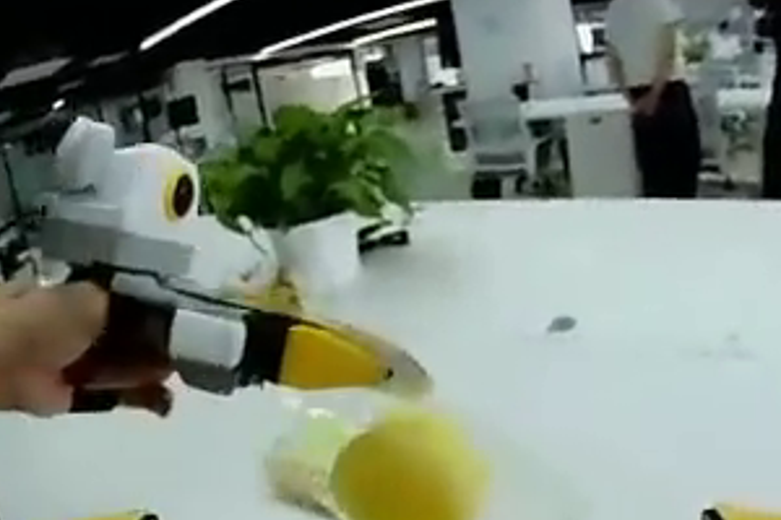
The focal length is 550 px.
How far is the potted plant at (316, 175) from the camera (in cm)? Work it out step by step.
Real size: about 27.5 cm
Edges: (268, 232), (373, 109)
Size in pixels = sqrt((373 - 268)^2 + (232 - 109)^2) = 162 px
Distance from the camera = focal length * real size / size in pixels = 550 * 27.5 / 162 = 93.4 cm
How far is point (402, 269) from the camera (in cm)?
98.9
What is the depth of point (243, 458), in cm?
51.9
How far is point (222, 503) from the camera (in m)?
0.456
